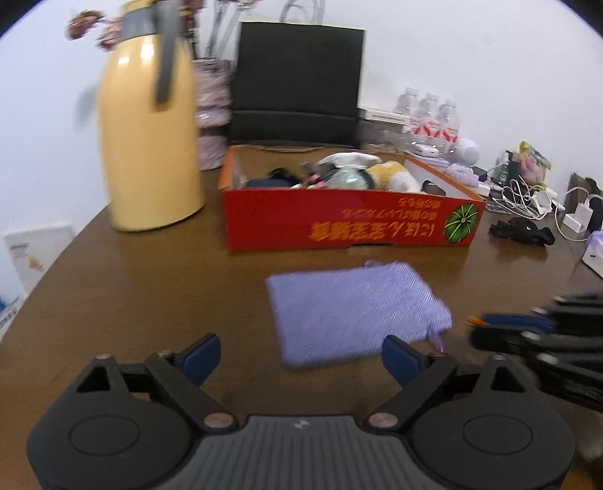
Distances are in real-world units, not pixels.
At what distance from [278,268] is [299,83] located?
0.402 m

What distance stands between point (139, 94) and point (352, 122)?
41.0cm

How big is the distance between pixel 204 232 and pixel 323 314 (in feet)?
0.600

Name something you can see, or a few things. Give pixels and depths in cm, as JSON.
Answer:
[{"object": "red cardboard box", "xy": [347, 226], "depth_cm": 28.4}, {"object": "black paper bag", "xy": [298, 79], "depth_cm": 44.4}, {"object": "brown wooden table", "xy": [150, 287], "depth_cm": 22.8}, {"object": "yellow thermos", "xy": [149, 128], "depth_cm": 24.3}, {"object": "flat drawstring pouch", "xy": [354, 313], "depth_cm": 21.6}]

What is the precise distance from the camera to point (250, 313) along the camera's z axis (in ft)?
0.704

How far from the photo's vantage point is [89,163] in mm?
545

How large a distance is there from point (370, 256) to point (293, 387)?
175mm

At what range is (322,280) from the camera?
9.66 inches

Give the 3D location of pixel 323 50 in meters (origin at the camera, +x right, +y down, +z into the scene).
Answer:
(0.040, -0.422, 0.409)

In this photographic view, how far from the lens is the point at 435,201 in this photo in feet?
0.931

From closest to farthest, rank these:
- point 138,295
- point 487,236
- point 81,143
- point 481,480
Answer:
point 481,480, point 138,295, point 487,236, point 81,143

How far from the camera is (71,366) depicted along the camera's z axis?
146mm

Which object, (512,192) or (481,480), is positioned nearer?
(481,480)

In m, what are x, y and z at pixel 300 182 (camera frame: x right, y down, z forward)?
(-0.003, -0.147, 0.441)

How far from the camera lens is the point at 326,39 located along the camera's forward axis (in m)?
0.395

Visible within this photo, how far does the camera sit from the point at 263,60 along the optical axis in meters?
0.414

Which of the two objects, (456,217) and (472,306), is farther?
(456,217)

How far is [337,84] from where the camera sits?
1.485ft
